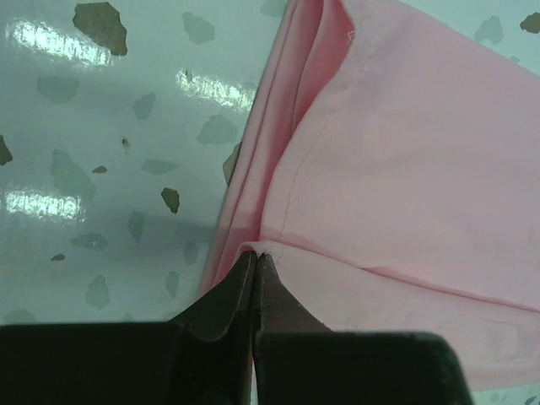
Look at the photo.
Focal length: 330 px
Measure how far pixel (69, 285) and pixel (259, 123) are from each other.
A: 6.8 inches
B: 10.5 inches
C: 4.4 inches
C: 4.4 inches
Which one is closer up, pixel (451, 204) or pixel (266, 92)?
A: pixel (451, 204)
B: pixel (266, 92)
B: pixel (266, 92)
Check: pixel (129, 196) nearer than 4 inches to camera?
A: No
B: Yes
A: No
How far does the camera sit from pixel (69, 285)?
A: 5.6 inches
B: 2.9 inches
A: 5.6 inches
Tell me how far it is between pixel (310, 62) and pixel (451, 204).
A: 8.4 inches
B: 3.3 inches
C: 2.1 inches
D: 5.3 inches
D: 5.3 inches
How far into the scene is pixel (259, 123), counting from the camera?
A: 5.9 inches
B: 41.1 inches
C: 11.3 inches
D: 21.6 inches
A: 5.9 inches
does the camera sit more than 4 inches from pixel (6, 270)
A: Yes
B: No
A: Yes
